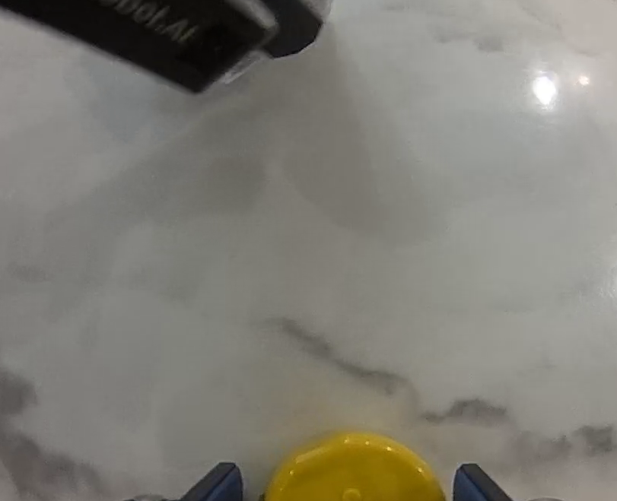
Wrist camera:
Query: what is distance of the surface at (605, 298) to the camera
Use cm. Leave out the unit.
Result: 17.6
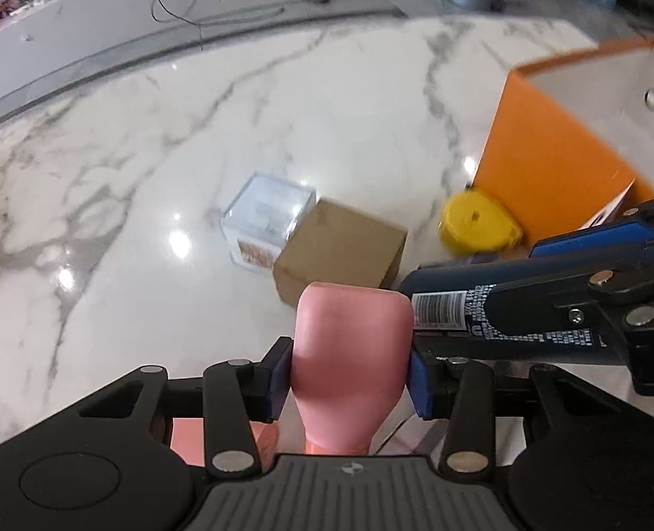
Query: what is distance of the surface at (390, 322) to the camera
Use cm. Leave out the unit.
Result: 12.2
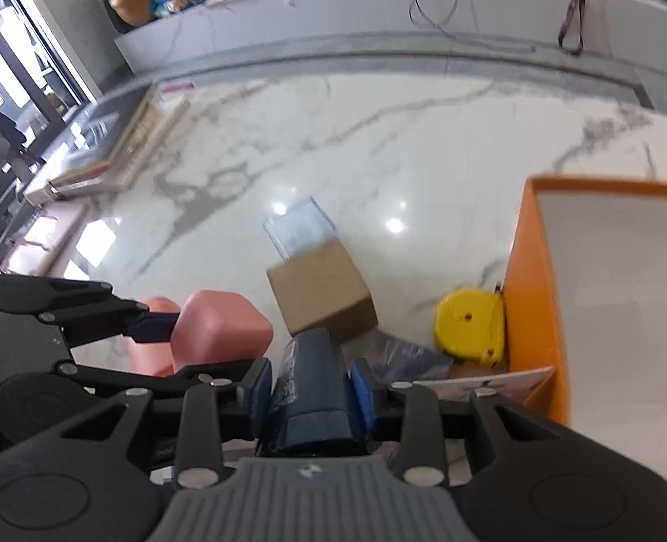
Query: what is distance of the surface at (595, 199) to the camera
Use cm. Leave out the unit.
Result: 17.7
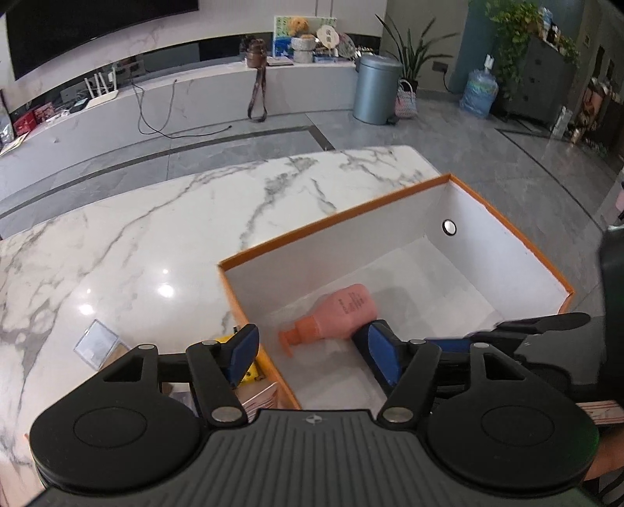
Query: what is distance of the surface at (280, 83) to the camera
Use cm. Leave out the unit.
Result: 140.7
